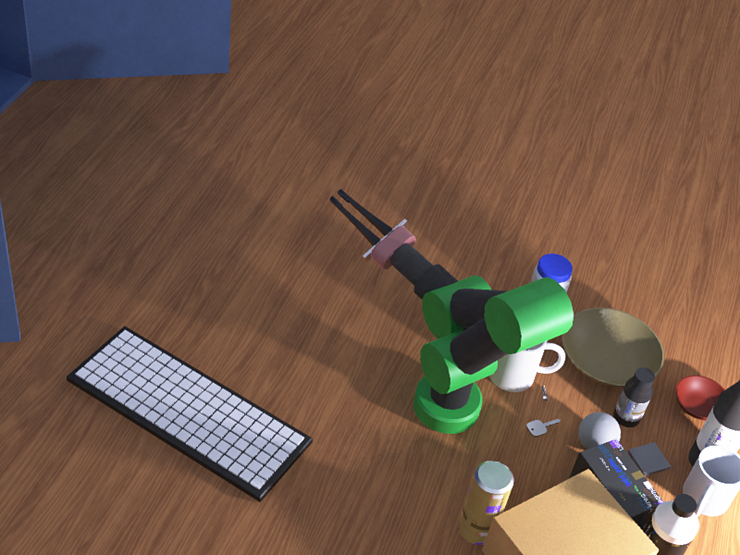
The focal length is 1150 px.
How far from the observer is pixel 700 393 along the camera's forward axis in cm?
184.6

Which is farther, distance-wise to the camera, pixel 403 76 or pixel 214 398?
pixel 403 76

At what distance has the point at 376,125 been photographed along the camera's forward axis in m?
2.25

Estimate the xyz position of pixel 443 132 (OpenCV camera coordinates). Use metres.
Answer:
(0.145, -0.285, 2.257)

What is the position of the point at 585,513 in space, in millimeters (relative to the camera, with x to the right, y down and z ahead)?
(294, 322, 1562)

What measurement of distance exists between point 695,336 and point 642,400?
26.1 centimetres

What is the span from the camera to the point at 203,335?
181.7 cm

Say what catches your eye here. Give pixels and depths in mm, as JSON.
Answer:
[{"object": "mug", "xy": [709, 489], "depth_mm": 1634}, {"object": "ball", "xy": [598, 429], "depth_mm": 1703}]

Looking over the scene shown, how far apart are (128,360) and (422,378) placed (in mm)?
449

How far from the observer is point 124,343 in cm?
176.8

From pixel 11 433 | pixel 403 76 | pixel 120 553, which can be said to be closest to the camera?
pixel 120 553

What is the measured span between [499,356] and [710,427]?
0.36m

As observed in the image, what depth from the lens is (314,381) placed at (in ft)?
5.83

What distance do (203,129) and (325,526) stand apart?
2.919 feet

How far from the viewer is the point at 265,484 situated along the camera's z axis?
1.62 metres

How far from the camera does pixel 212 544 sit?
155.8 cm

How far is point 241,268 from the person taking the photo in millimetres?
1930

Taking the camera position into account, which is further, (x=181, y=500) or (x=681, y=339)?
(x=681, y=339)
